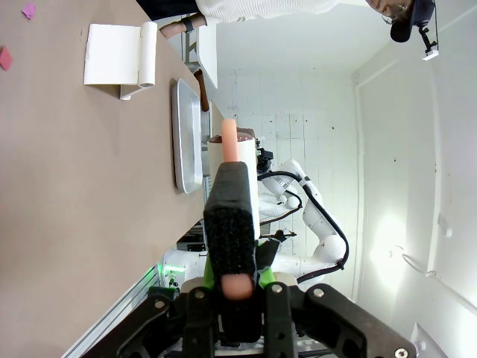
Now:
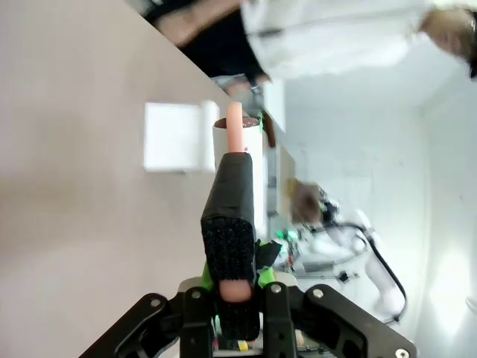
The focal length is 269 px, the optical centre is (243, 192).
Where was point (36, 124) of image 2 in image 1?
out of view
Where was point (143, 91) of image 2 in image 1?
[89, 12]
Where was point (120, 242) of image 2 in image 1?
[58, 153]
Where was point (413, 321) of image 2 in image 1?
[354, 280]
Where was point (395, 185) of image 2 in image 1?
[329, 148]
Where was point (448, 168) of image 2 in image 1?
[382, 132]
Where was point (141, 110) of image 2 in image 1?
[85, 29]
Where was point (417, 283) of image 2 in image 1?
[355, 242]
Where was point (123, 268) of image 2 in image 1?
[60, 182]
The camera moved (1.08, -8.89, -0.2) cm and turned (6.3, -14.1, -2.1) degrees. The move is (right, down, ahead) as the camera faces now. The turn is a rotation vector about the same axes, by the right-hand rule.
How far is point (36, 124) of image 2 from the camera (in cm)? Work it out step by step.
In image 1: out of view, so can't triangulate
Depth by eye ≈ 20.5 cm
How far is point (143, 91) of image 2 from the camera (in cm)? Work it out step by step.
In image 1: (89, 12)
Lens distortion: too large to triangulate
Depth by eye ≈ 37.5 cm
